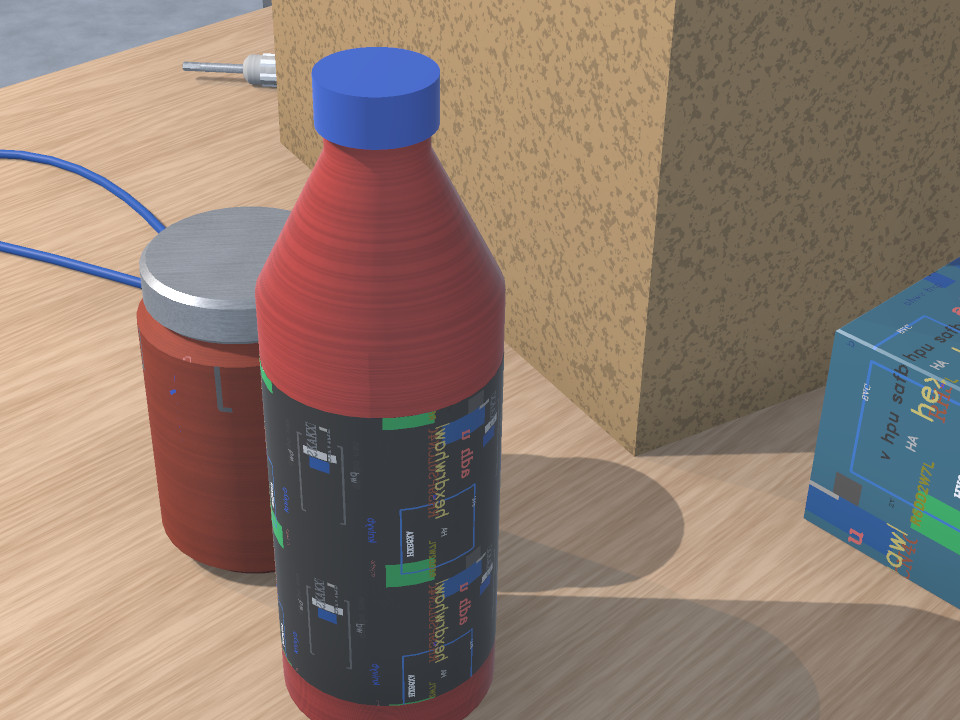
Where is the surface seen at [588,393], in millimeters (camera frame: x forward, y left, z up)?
(567, -40, -12)

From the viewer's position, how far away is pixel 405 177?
35.9cm

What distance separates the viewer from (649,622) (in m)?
0.479

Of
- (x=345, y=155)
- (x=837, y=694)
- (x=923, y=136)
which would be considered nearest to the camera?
(x=345, y=155)

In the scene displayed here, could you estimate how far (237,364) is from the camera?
0.444 m

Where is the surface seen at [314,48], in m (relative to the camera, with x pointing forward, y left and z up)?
(0.695, 0.075, 0.142)

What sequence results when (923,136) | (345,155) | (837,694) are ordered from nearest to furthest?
1. (345,155)
2. (837,694)
3. (923,136)

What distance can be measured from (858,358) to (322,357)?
0.629 feet

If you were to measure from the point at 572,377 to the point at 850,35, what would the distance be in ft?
0.523

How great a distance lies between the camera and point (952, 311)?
19.28 inches

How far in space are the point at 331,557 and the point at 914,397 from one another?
18.8cm

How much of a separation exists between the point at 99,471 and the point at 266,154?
257 mm

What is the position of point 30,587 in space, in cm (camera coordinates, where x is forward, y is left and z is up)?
(48.8, 14.3, -7.3)

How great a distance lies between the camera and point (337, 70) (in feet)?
1.171

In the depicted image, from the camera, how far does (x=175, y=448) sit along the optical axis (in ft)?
1.538

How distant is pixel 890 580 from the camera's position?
497 millimetres

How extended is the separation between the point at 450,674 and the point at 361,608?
0.126 ft

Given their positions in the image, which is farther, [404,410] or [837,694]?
[837,694]

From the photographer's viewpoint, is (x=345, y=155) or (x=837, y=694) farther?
(x=837, y=694)

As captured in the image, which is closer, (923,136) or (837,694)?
(837,694)

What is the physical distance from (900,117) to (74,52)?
2.166 meters

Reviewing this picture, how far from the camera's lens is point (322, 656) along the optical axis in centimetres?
42.3

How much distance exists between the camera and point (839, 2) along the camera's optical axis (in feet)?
1.619
